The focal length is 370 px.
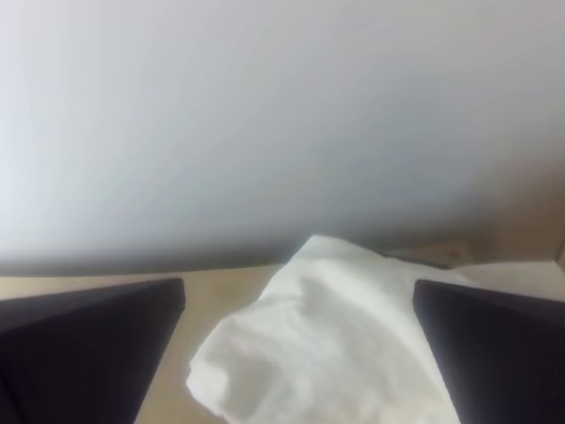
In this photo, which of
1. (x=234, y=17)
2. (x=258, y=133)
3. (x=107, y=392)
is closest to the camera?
(x=107, y=392)

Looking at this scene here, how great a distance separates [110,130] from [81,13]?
176 mm

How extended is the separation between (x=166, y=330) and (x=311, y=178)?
0.437 meters

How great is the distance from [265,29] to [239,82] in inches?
2.94

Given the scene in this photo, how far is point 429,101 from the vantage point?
16.71 inches

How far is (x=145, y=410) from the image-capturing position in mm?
359

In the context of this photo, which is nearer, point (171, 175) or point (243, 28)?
point (243, 28)

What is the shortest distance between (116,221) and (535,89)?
2.253 ft

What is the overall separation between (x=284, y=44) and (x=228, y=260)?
389mm

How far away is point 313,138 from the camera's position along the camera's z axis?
0.474 meters

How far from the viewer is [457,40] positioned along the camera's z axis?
1.199 feet

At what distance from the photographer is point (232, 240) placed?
0.613 meters

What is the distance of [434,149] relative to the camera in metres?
0.472

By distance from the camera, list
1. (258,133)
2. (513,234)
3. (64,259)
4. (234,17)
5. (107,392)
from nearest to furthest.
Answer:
(107,392) → (234,17) → (258,133) → (513,234) → (64,259)

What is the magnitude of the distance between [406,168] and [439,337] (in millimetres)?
440

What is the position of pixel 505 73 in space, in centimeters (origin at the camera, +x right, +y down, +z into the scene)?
(28.2, -17.4, 38.4)

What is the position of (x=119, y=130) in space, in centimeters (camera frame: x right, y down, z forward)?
(-23.2, -11.3, 48.2)

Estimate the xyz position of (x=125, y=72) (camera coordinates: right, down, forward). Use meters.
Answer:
(-0.205, -0.177, 0.423)

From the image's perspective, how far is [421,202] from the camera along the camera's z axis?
0.537 meters

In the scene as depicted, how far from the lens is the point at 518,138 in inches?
17.53

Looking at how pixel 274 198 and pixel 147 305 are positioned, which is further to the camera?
pixel 274 198

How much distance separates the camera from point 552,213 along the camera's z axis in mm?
541

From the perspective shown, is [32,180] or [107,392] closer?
[107,392]
